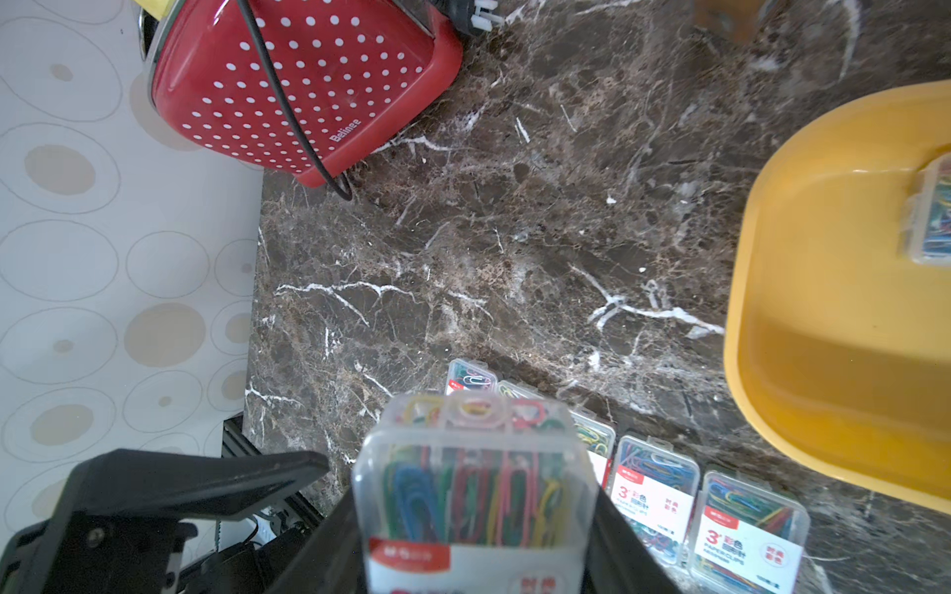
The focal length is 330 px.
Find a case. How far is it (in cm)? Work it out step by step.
Position in the image: (473, 481)
Endpoints: (353, 492), (596, 492)
Apparent size = 596 - 353 = 243 px
Real size ≈ 5.0 cm
Depth = focal length × real size / apparent size = 330 × 5.0 / 243 = 6.8 cm
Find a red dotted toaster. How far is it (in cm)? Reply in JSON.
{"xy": [361, 65], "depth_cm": 29.0}
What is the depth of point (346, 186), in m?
0.428
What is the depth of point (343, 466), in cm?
46.0
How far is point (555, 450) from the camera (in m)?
0.067
